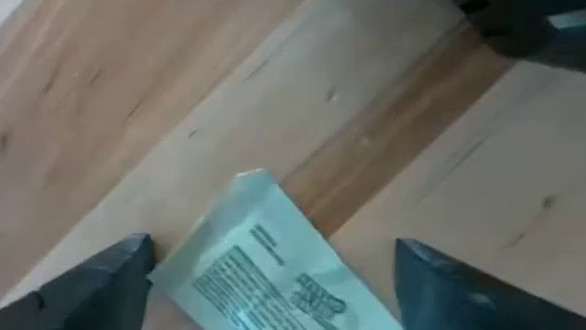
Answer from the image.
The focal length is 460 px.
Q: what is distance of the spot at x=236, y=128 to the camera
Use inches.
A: I'd estimate 3.7 inches.
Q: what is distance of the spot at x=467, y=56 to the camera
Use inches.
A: I'd estimate 3.8 inches.
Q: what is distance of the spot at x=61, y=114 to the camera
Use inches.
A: I'd estimate 3.5 inches.
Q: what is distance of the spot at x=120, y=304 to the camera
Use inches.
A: I'd estimate 3.2 inches.
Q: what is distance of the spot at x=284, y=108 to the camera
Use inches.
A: I'd estimate 3.7 inches.
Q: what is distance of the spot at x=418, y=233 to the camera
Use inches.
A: I'd estimate 4.0 inches.
